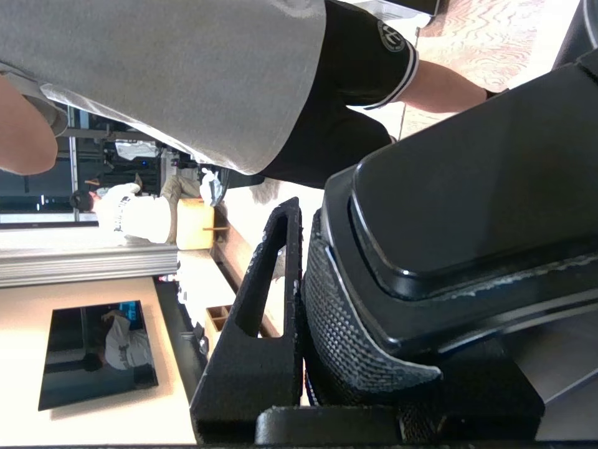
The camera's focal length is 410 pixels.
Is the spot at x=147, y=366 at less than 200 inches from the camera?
Yes
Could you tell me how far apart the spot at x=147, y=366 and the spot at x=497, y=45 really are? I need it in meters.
2.821 meters
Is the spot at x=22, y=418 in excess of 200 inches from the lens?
No
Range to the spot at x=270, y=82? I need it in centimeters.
66.9 centimeters
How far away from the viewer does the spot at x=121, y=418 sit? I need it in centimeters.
242.4 centimeters
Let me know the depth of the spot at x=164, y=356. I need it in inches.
116.8 inches
